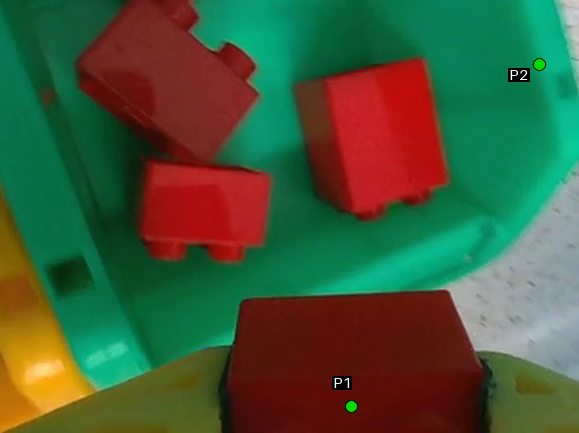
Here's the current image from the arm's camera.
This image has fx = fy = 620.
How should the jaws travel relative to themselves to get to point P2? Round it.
right 2 inches / up 1 inch / forward 3 inches
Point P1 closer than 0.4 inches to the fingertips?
no
